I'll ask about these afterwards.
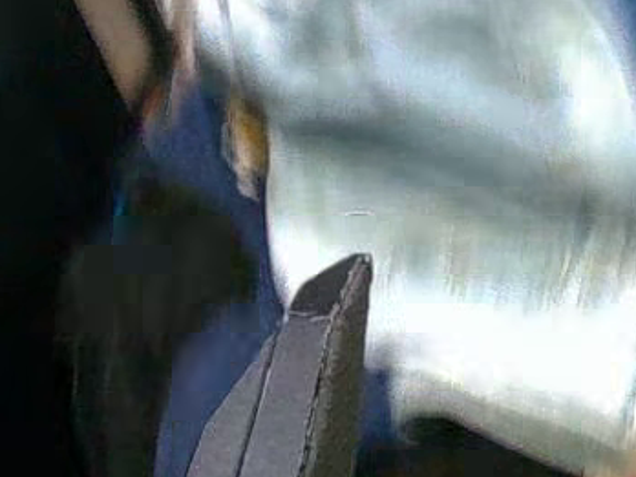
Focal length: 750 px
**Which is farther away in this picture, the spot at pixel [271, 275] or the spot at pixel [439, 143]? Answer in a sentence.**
The farther one is the spot at pixel [271, 275].

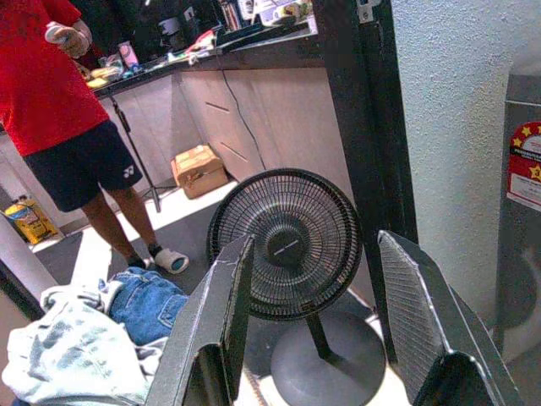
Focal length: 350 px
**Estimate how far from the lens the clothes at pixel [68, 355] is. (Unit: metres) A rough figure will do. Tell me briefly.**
0.44 m, roughly.

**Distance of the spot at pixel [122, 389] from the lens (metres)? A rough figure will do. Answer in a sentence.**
It's roughly 0.41 m from the lens.

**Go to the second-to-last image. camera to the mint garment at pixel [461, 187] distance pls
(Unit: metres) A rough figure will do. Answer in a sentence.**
I'd say 0.32 m.

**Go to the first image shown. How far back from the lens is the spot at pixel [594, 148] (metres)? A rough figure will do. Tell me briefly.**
Close to 0.29 m.

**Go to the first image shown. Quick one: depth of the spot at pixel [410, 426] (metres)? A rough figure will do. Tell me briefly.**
Close to 0.28 m.

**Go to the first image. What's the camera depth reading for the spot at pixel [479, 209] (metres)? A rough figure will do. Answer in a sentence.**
Its depth is about 0.32 m.

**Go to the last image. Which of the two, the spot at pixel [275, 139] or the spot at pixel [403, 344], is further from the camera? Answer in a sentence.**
The spot at pixel [275, 139] sits farther back.

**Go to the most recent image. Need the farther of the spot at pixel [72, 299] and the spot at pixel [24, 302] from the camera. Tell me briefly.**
the spot at pixel [24, 302]

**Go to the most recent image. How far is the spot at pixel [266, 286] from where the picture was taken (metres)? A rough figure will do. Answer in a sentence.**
Its depth is about 0.76 m.

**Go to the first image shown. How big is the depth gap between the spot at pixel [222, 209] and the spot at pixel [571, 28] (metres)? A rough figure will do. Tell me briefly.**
Something like 0.13 m.

